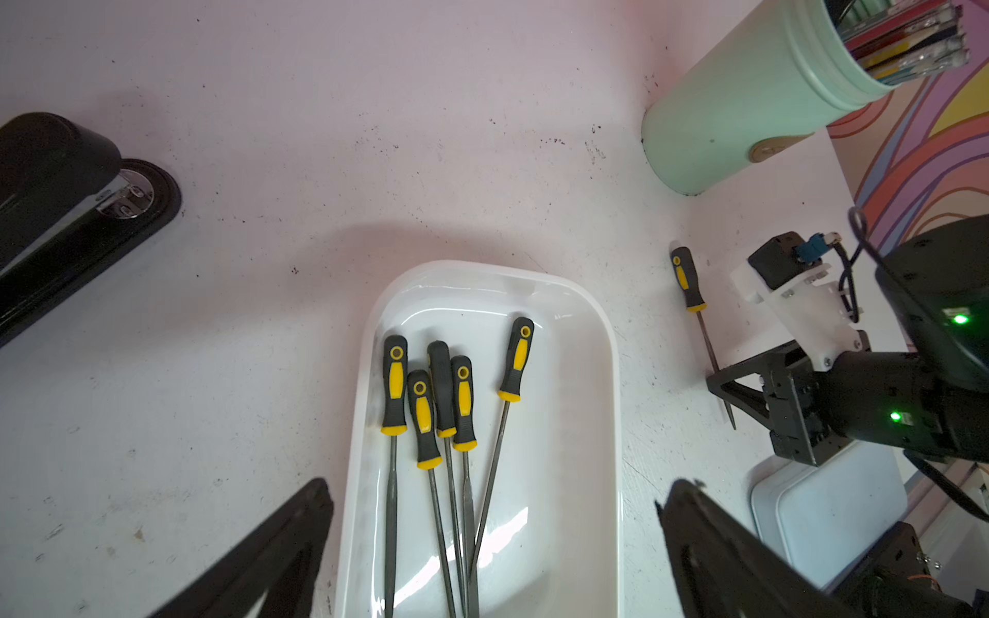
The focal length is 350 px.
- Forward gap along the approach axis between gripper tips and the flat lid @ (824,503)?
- approx. 15.4 cm
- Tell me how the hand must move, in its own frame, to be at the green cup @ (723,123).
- right by 19.5 cm, up by 8.4 cm, forward by 26.7 cm
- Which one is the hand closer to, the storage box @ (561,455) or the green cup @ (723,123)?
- the storage box
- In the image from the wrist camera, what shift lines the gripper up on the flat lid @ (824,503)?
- right by 31.9 cm, down by 22.4 cm
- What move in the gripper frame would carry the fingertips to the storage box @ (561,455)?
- right by 5.2 cm, down by 13.7 cm, forward by 13.2 cm
